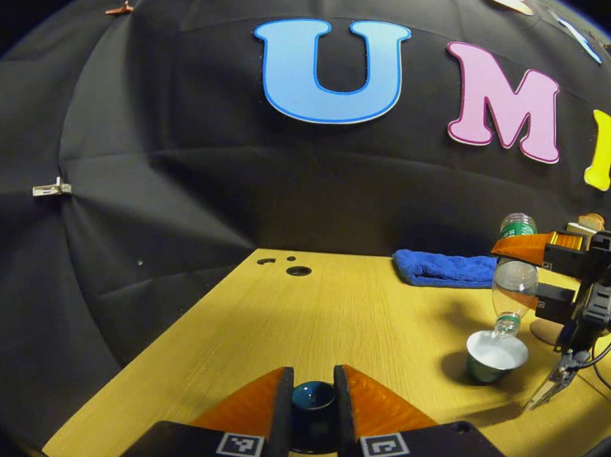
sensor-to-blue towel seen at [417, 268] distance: 55.1 cm.
